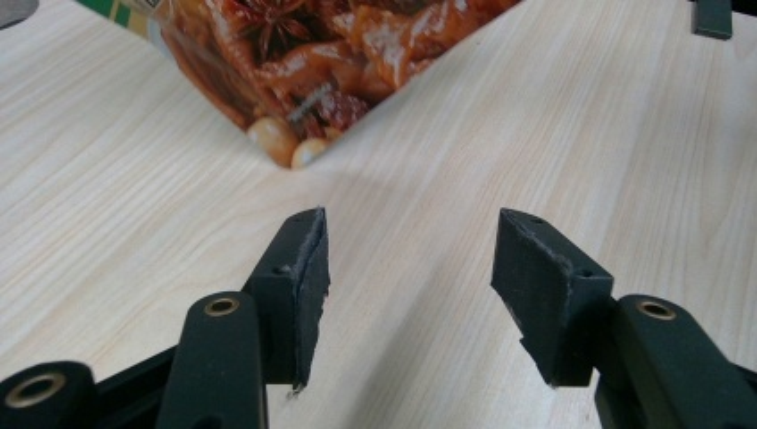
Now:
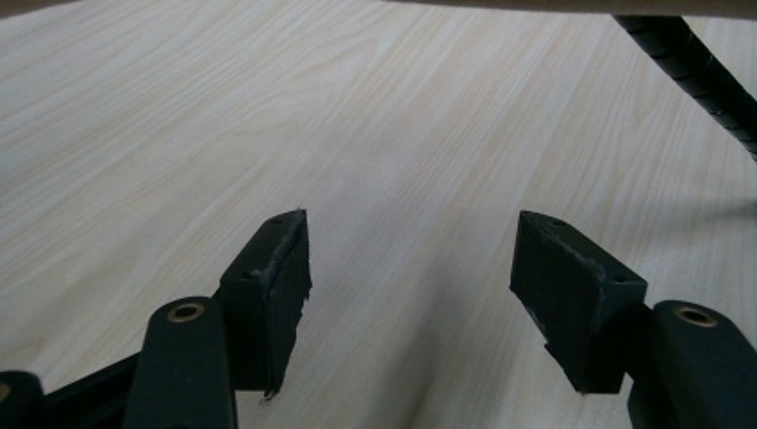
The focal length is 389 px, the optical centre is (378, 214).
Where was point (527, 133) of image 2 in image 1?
hidden
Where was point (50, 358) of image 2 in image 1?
out of view
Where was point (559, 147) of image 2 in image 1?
hidden
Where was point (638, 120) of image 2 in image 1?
[706, 239]
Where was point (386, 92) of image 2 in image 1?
[374, 206]
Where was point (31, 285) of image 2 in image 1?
out of view
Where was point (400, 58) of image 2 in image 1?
[392, 149]
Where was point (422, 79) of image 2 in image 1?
[420, 183]
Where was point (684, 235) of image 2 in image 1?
out of view
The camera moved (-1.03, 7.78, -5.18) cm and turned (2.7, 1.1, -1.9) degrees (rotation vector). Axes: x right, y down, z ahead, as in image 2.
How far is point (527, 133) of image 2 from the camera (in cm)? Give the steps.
In image 1: hidden, so can't triangulate
Depth by eye ≈ 21.4 cm
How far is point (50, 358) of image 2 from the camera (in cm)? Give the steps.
In image 1: out of view, so can't triangulate
Depth by eye ≈ 14.1 cm
